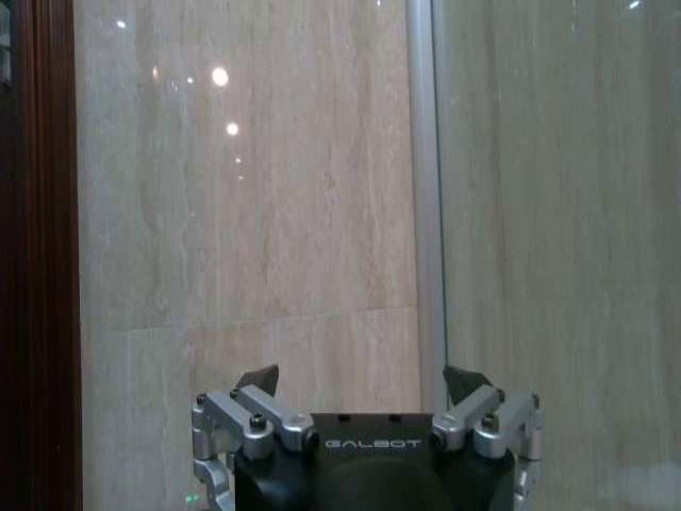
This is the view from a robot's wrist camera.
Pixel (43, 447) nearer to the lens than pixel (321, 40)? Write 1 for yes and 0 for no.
1

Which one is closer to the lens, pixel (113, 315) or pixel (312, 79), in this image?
pixel (113, 315)

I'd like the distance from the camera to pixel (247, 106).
53.2 cm

